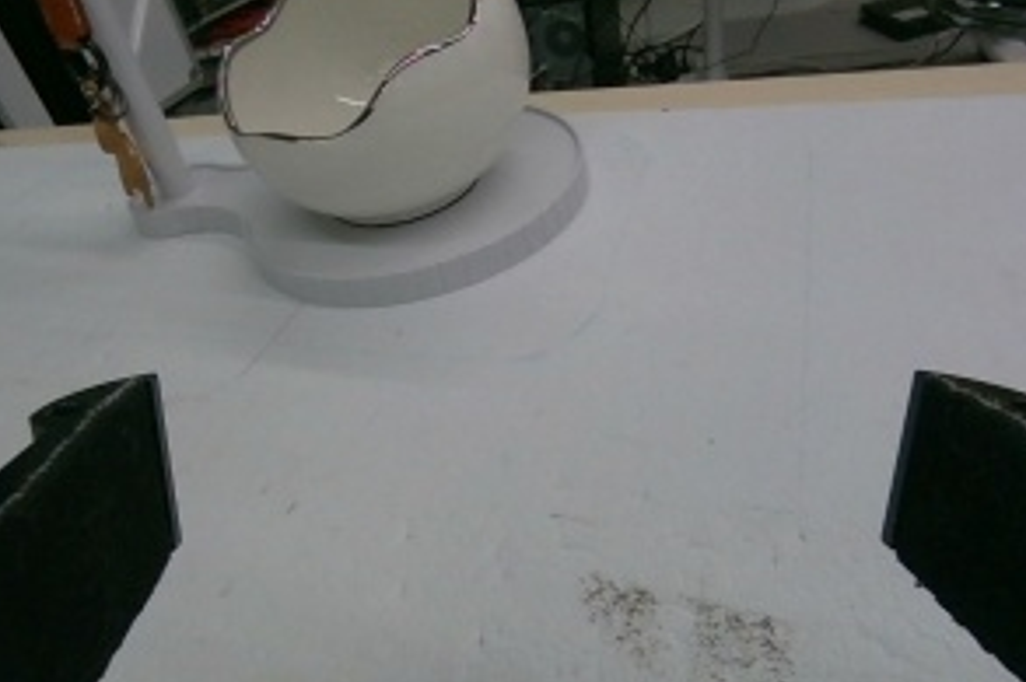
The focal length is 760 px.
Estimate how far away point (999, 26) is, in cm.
87.1
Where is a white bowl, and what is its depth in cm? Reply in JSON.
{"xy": [418, 26], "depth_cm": 35.0}
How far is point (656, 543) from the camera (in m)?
0.206
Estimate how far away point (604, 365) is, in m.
0.262
